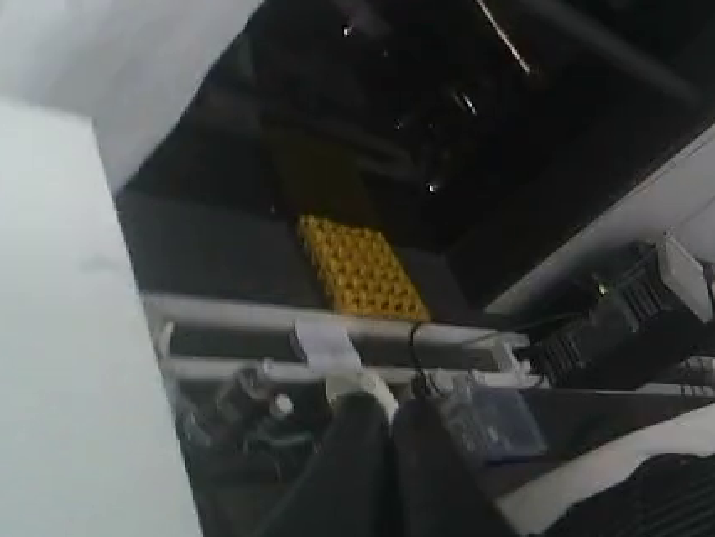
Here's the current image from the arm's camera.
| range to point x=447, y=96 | 2.16 meters. |
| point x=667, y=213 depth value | 2.29 meters. |
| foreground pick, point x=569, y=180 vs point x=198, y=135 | Point x=198, y=135. |
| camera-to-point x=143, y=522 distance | 0.47 meters. |
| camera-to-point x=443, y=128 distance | 2.24 meters. |
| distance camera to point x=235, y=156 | 1.77 meters. |
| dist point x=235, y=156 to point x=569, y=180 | 0.96 meters. |
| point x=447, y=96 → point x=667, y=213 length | 0.71 meters. |
